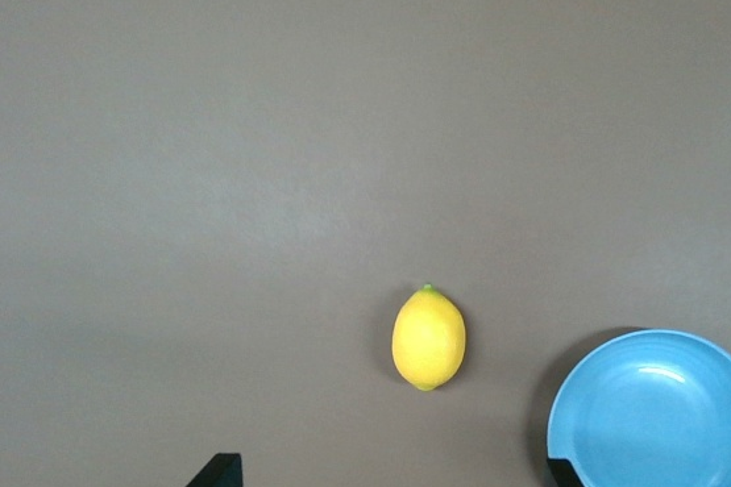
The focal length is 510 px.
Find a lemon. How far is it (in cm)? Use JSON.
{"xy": [428, 333], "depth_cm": 42.7}
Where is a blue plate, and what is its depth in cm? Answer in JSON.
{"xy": [660, 416], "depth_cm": 47.3}
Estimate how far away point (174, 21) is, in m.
0.481
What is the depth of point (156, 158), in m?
0.484
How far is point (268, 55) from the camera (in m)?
0.481
